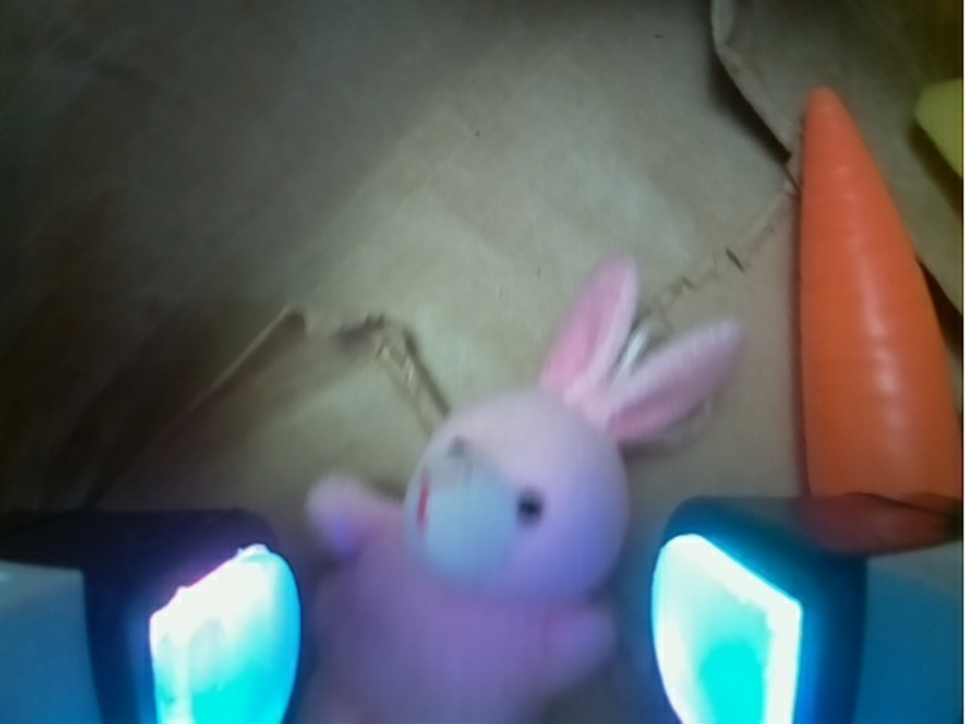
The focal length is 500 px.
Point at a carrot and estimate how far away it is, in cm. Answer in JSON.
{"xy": [882, 436], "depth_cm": 8.6}
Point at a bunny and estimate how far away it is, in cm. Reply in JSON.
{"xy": [460, 611], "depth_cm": 6.9}
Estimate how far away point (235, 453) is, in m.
0.11
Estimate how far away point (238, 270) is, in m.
0.11
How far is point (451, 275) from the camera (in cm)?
11.1
